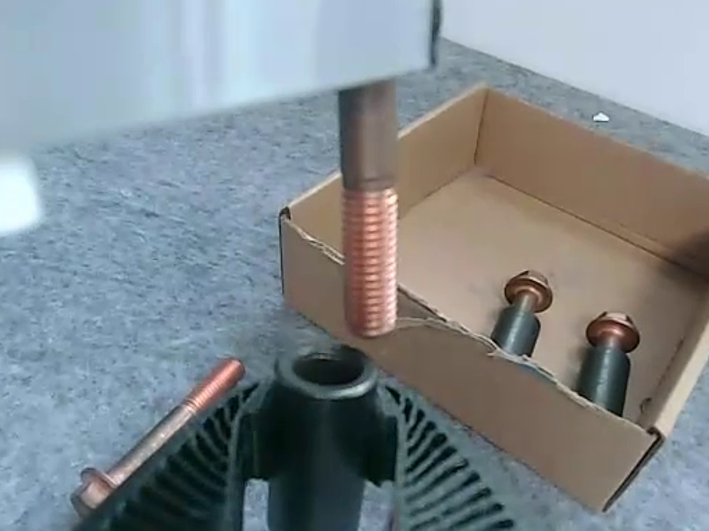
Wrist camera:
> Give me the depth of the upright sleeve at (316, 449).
Around 10.3 centimetres.
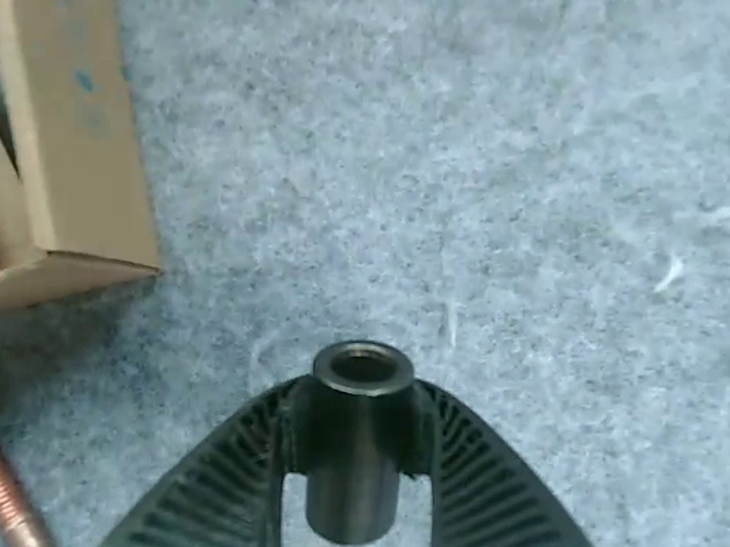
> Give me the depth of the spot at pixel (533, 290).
Around 16.5 centimetres.
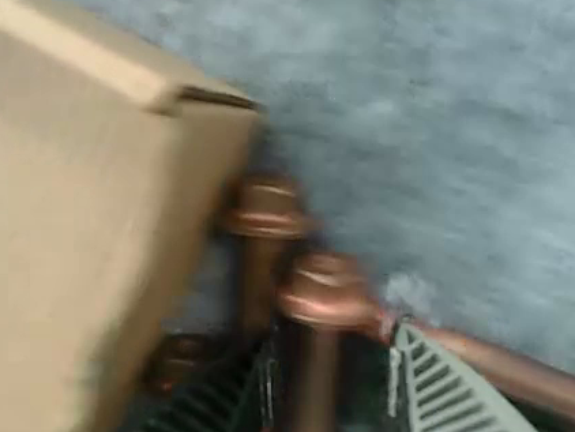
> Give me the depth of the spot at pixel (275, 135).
Around 13.3 centimetres.
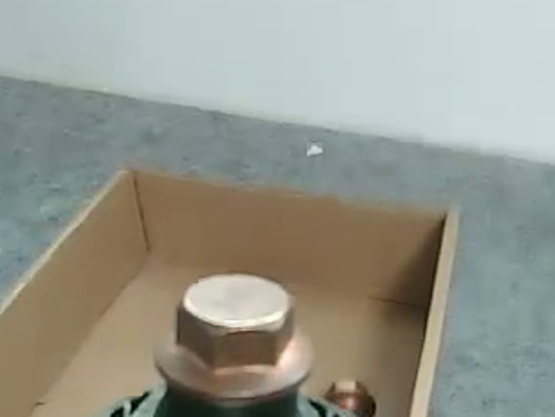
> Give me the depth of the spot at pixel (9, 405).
Around 29.2 centimetres.
